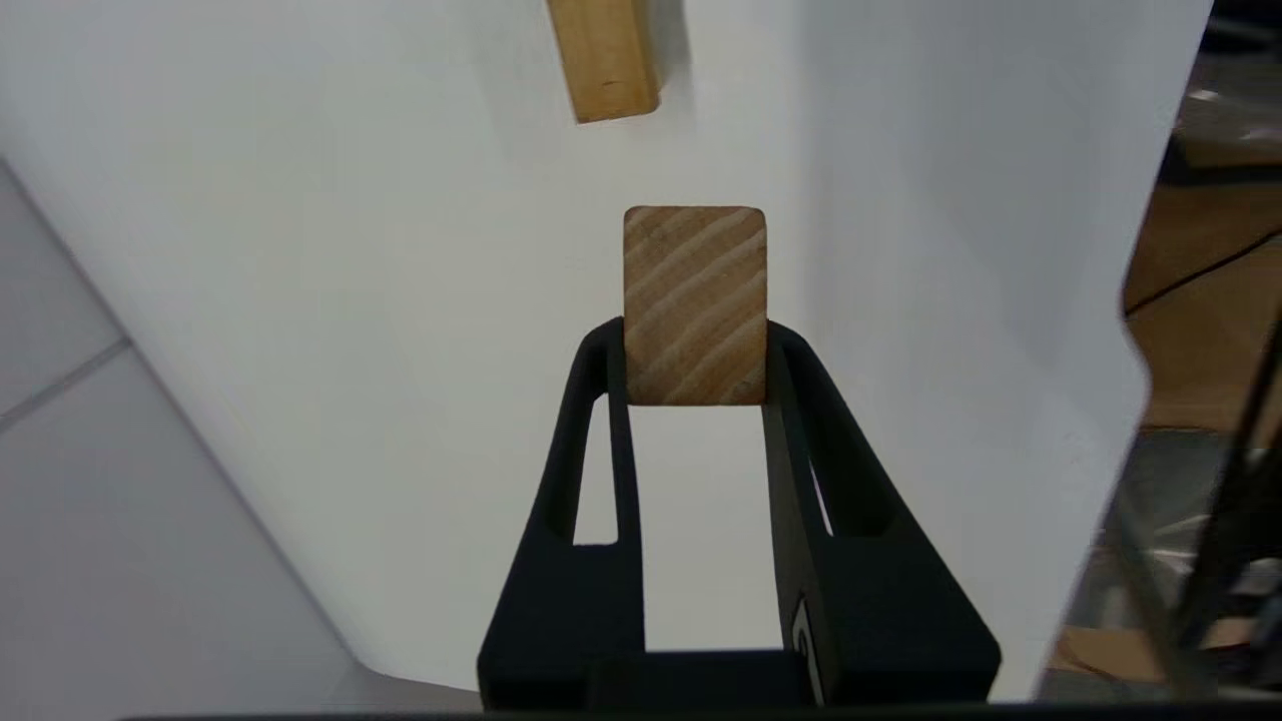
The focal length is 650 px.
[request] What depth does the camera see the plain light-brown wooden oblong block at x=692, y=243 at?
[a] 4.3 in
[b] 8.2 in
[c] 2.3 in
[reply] a
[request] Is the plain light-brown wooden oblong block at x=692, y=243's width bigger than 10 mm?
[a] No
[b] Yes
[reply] b
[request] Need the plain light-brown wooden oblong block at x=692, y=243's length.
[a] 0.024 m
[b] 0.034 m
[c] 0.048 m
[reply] b
